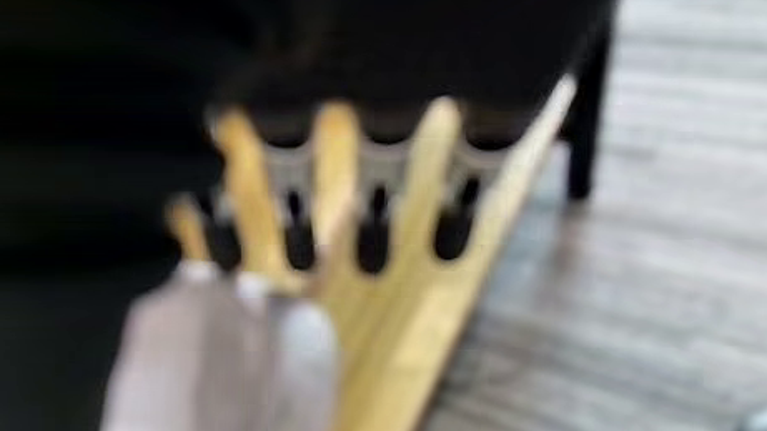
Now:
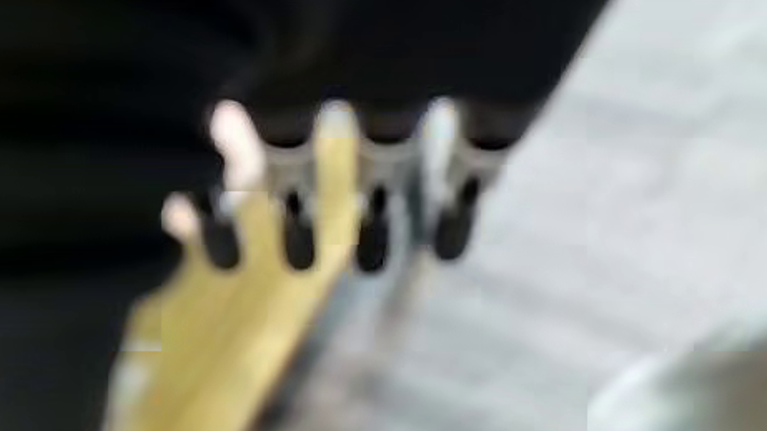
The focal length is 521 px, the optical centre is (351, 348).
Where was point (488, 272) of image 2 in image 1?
[673, 218]
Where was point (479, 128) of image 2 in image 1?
on the gripper
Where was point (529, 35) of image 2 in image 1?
on the gripper
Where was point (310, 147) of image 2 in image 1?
on the gripper
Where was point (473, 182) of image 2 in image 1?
on the gripper
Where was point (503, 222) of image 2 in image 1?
[681, 165]
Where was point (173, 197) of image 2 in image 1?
on the gripper
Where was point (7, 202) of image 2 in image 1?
on the gripper
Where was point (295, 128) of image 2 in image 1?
on the gripper
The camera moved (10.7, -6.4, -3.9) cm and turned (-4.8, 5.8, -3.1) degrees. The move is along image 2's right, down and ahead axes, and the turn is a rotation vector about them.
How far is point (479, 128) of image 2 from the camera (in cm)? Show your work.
Same point in image 1: it moves with the camera, so can't triangulate
Depth: about 10.8 cm
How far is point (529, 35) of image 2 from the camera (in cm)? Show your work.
Same point in image 1: it moves with the camera, so can't triangulate
Depth: about 7.8 cm
